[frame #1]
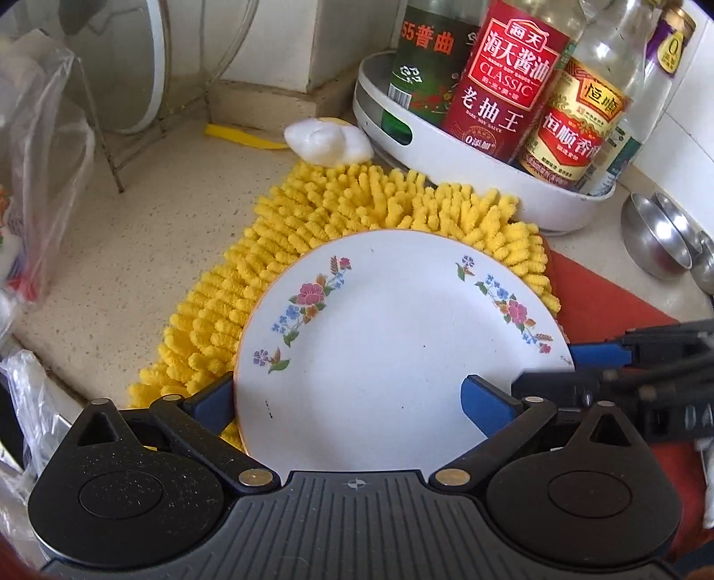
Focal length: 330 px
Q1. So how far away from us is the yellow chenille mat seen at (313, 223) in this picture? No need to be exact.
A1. The distance between the camera and the yellow chenille mat seen at (313, 223) comes out to 20 centimetres.

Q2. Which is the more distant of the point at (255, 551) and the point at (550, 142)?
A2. Out of the point at (255, 551) and the point at (550, 142), the one further from the camera is the point at (550, 142).

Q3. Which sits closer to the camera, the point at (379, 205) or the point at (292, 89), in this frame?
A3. In the depth comparison of the point at (379, 205) and the point at (292, 89), the closer one is the point at (379, 205).

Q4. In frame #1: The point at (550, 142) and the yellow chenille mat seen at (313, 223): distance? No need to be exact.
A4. Straight-line distance, the point at (550, 142) to the yellow chenille mat seen at (313, 223): 18 centimetres.

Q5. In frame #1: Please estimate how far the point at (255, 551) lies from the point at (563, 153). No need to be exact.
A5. The distance from the point at (255, 551) to the point at (563, 153) is 27 centimetres.

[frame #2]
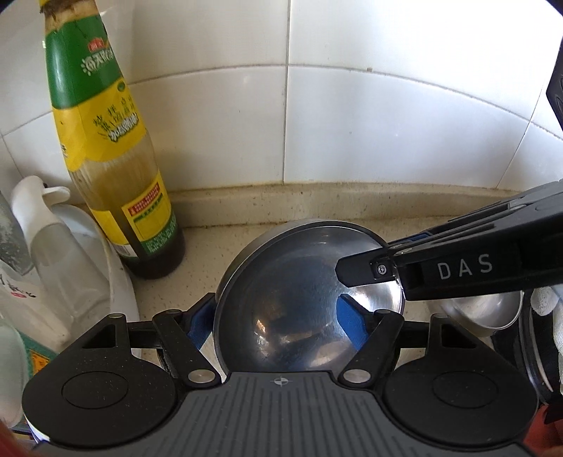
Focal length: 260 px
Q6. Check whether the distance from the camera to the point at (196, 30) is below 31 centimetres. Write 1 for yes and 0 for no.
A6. 1

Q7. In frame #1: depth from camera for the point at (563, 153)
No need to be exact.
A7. The estimated depth of the point at (563, 153) from the camera is 19 centimetres.

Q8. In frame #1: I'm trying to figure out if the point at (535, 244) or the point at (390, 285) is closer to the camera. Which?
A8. Of the point at (535, 244) and the point at (390, 285), the shallower in depth is the point at (390, 285).

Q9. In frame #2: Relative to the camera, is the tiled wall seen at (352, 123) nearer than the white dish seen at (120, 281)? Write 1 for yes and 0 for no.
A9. 0

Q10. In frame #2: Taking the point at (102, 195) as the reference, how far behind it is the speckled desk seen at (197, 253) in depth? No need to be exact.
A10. The speckled desk seen at (197, 253) sits deeper in the scene than the point at (102, 195), by 11 centimetres.

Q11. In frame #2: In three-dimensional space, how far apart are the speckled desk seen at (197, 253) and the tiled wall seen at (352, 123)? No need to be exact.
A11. Taking depth into account, the speckled desk seen at (197, 253) and the tiled wall seen at (352, 123) are 20 centimetres apart.

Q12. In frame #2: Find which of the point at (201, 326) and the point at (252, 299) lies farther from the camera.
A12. Between the point at (201, 326) and the point at (252, 299), the object deeper in the scene is the point at (252, 299).

